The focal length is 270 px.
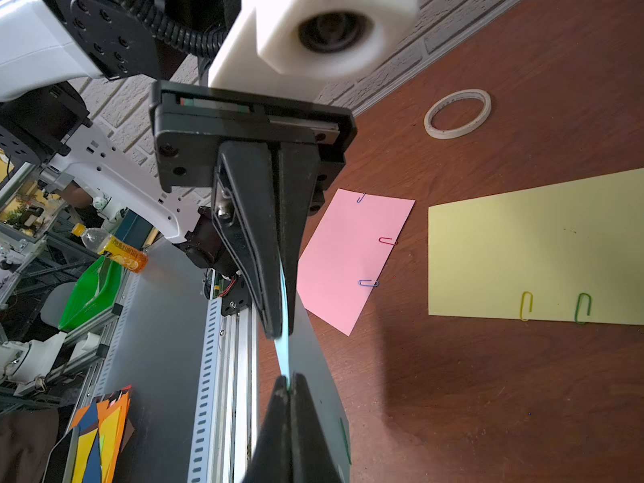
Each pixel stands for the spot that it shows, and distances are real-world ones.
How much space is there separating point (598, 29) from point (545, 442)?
1.616 ft

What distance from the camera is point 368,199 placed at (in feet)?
1.536

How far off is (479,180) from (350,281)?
21.4cm

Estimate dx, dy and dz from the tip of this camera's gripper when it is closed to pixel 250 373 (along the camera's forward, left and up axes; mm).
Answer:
(327, 106, -145)

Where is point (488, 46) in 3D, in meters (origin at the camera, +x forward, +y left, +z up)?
(0.502, -0.286, 0.318)

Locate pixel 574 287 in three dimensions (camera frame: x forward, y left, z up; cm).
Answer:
(28.5, -23.5, -4.0)

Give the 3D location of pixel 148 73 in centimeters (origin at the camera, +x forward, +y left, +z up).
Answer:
(18.0, 12.5, 11.3)

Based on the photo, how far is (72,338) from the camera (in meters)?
0.759

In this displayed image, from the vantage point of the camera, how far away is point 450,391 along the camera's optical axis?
289 mm

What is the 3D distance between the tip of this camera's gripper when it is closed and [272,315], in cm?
3.2

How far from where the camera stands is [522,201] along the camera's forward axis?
34.7 cm

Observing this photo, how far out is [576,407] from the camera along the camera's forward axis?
0.247 meters

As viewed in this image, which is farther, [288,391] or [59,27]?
[59,27]

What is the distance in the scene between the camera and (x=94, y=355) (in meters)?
0.640

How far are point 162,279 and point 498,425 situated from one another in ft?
2.425

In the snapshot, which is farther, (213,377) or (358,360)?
(213,377)

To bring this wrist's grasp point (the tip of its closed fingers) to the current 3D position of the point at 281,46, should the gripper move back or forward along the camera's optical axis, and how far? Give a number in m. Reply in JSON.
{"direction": "back", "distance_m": 0.027}

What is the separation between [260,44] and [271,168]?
0.061 metres

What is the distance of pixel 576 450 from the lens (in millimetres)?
236

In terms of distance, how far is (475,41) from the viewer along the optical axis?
0.523 meters

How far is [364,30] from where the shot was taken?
6.7cm

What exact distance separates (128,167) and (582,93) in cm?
60.7

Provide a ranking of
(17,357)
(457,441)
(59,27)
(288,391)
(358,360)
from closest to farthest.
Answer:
(288,391), (59,27), (457,441), (358,360), (17,357)

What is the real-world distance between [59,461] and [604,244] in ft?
3.012

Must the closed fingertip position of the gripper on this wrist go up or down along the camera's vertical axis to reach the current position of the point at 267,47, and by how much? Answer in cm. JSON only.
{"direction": "up", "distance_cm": 9.6}

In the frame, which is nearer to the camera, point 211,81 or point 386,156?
point 211,81

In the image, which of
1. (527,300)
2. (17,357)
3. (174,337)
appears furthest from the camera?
(17,357)
